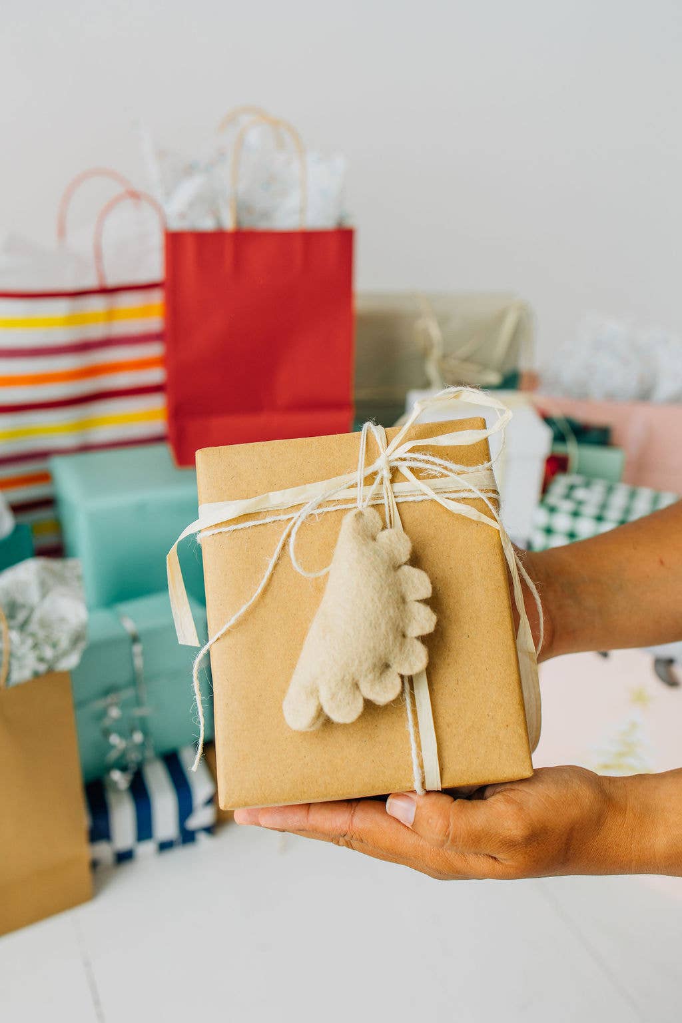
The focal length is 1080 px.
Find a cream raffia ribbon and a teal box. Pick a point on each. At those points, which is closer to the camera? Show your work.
Cream raffia ribbon: pixel (387, 495), depth ≈ 59.9 cm
Teal box: pixel (122, 686), depth ≈ 100.7 cm
Depths: 59.9 < 100.7
Closer: cream raffia ribbon
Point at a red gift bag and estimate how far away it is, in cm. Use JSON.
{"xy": [258, 330], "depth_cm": 105.1}
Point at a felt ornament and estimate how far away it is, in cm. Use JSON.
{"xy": [361, 626], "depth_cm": 56.3}
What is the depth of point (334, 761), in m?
0.587
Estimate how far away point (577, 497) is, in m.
1.131
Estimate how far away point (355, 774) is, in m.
0.587
